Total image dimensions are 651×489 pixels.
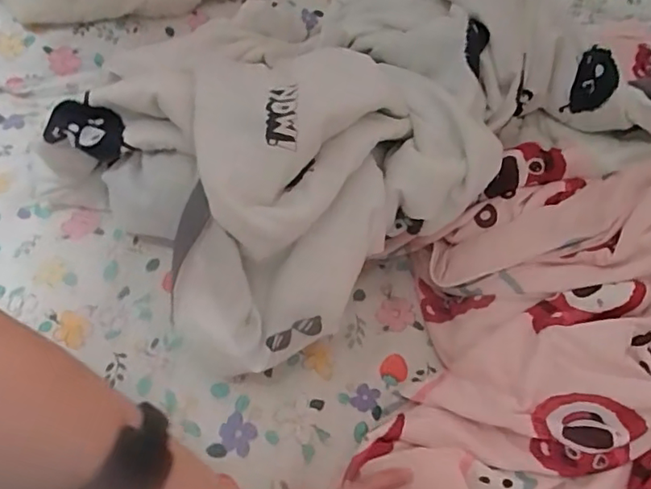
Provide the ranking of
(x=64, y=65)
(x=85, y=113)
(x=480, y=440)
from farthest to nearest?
(x=64, y=65) > (x=85, y=113) > (x=480, y=440)

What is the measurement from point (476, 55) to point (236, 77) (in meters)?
0.233

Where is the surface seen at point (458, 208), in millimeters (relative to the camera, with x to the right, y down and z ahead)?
(126, -34, 531)

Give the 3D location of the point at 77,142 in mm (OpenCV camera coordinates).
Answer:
(-221, -93, 524)

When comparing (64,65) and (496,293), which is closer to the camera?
(496,293)

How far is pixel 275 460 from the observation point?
48.6cm

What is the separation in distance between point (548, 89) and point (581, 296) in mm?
232

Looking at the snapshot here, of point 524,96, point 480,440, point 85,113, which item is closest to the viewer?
point 480,440

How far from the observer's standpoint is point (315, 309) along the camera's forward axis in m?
0.494

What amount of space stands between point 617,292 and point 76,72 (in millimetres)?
736

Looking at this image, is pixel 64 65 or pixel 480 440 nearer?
pixel 480 440

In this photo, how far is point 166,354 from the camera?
55.0 centimetres

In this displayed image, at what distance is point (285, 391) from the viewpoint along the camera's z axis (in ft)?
1.742

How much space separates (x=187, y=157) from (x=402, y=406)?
0.298m

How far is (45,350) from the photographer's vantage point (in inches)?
11.90

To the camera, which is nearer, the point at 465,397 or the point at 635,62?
the point at 465,397

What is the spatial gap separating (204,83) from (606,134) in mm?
474

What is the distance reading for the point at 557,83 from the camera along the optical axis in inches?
23.65

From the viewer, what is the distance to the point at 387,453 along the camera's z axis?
1.533 ft

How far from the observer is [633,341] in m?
0.500

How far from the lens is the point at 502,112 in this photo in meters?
0.577

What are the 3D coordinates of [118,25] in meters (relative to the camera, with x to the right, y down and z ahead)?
(-0.291, -0.310, 0.810)

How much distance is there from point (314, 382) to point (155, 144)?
0.261 m
